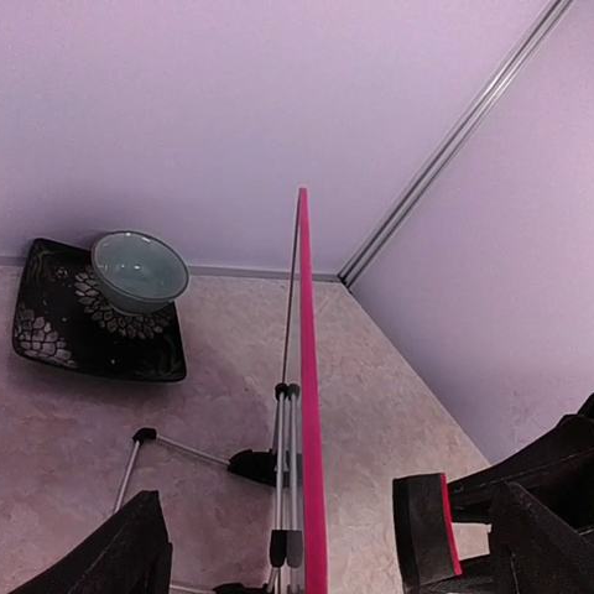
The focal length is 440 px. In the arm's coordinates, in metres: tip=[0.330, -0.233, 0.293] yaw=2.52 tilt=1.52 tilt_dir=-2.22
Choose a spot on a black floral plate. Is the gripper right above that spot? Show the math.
Black floral plate: pixel (67, 327)
Where the gripper would land: below the image
Gap right in the image: about -0.154 m
Gap up in the image: about 0.291 m
Image right, in the arm's axes = (cos(yaw), sin(yaw)) = (cos(2.52), sin(2.52)) = (-0.813, 0.582)
Image up, in the arm's axes = (-sin(yaw), cos(yaw)) = (-0.582, -0.813)
Move = gap right * image right + gap up * image up = -0.154 * (-0.813, 0.582) + 0.291 * (-0.582, -0.813) = (-0.044, -0.326) m
New position = tip + move = (0.330, -0.233) + (-0.044, -0.326) = (0.286, -0.559) m
Distance to move = sqrt((-0.044)^2 + (-0.326)^2) = 0.329 m
Lined up (within 0.02 m)? 0.329 >= 0.02, so no
